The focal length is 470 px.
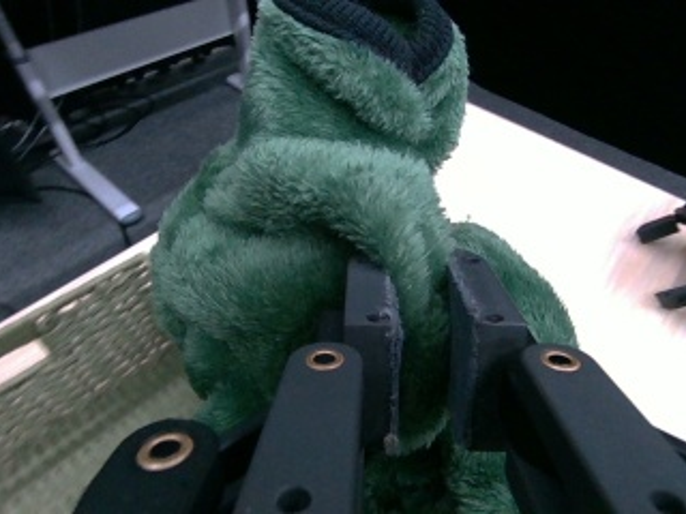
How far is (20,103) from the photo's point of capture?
5.339ft

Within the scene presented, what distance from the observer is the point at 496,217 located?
1.783 feet

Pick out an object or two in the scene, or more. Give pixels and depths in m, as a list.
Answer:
- green garment (348, 202): 0.092 m

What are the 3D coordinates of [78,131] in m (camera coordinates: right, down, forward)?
(-0.977, -0.465, 1.778)

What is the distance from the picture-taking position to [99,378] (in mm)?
379

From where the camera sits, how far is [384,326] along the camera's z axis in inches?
3.03

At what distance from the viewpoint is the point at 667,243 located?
51.3 centimetres

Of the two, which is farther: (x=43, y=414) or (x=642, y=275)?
(x=642, y=275)

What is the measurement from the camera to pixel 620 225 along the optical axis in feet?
1.75

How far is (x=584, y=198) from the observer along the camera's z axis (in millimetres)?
565

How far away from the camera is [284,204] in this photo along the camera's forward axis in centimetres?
9.6

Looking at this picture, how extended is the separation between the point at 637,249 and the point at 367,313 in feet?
1.78

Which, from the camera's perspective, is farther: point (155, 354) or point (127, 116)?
point (127, 116)

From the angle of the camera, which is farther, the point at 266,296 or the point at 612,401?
the point at 266,296

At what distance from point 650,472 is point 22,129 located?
6.712ft

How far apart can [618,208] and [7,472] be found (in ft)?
2.14

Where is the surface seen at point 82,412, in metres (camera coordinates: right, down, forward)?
(-0.206, 0.123, 0.381)

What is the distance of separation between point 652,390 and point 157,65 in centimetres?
215.6
